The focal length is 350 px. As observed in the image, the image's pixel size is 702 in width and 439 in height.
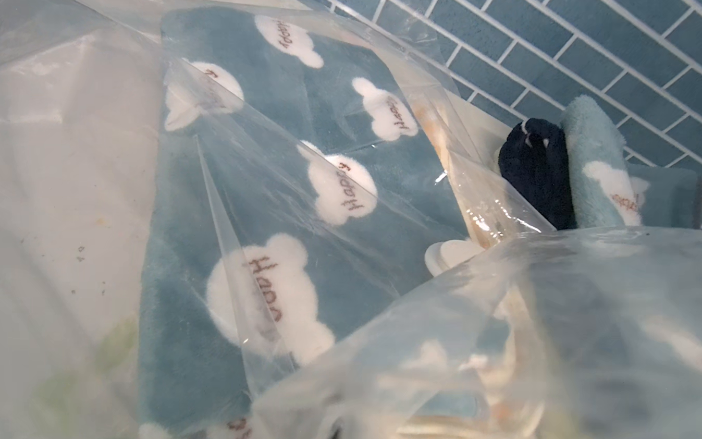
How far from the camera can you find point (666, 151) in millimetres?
551

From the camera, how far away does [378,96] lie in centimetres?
30.6

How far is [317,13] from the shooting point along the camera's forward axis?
0.48 m

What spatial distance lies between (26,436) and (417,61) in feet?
1.75

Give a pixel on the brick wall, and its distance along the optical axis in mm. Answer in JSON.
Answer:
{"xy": [620, 6], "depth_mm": 438}

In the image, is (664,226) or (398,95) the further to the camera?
(664,226)

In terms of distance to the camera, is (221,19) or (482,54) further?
(482,54)

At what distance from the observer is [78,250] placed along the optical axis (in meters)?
0.20

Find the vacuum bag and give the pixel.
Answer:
[24,60]

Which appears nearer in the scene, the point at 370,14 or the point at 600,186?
the point at 600,186

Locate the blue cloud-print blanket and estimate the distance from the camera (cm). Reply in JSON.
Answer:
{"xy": [295, 114], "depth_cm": 26.2}

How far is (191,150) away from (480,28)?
42.9 centimetres

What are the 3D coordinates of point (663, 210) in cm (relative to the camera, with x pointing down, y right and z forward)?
(-0.9, 33.9, 37.9)

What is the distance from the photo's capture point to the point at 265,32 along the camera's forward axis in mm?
291

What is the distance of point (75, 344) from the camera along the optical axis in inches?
7.15

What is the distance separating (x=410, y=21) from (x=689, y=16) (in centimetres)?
33.5

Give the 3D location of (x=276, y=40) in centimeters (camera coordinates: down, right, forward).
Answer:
(-13.6, -6.1, 29.0)

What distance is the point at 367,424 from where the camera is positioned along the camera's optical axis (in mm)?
163

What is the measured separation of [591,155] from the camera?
1.076ft

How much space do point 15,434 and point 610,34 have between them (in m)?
0.66
